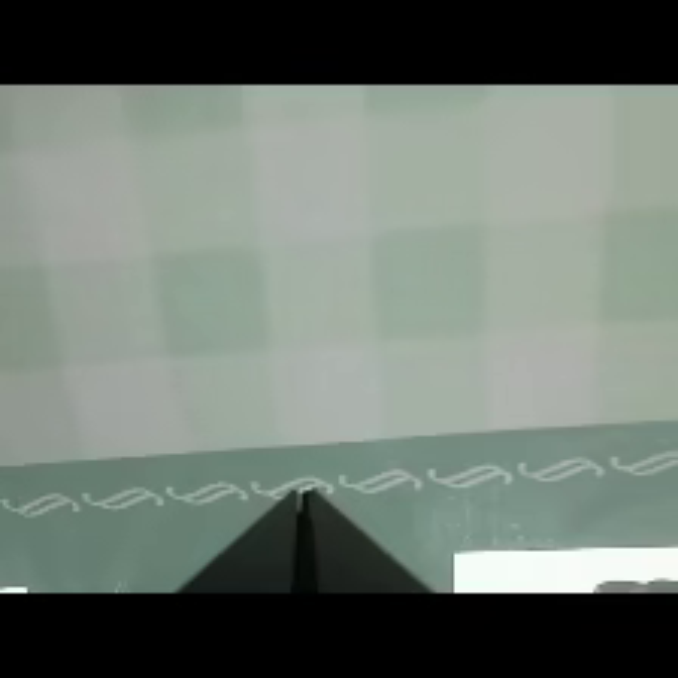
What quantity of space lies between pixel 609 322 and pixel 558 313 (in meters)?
0.021

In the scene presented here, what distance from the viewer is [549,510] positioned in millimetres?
298

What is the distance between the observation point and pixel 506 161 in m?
0.250

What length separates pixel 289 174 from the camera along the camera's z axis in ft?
0.831

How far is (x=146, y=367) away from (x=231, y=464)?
0.055m

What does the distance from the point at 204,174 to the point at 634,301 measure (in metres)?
0.169

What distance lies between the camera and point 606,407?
0.279 metres

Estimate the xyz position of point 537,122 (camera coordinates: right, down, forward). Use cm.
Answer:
(8.6, -9.0, 24.6)

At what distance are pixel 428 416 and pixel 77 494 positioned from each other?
0.508 feet

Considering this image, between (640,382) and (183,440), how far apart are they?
18.5 centimetres

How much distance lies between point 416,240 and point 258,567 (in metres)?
0.155

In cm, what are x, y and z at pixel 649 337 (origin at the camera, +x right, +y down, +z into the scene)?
(13.7, -1.5, 26.9)

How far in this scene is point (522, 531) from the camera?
11.88 inches

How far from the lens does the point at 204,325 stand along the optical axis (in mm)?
271

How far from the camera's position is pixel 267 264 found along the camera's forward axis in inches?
10.27

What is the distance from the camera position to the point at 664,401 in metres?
0.277

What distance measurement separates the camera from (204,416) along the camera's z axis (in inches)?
11.24

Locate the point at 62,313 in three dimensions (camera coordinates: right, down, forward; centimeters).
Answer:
(-9.1, -2.5, 27.1)
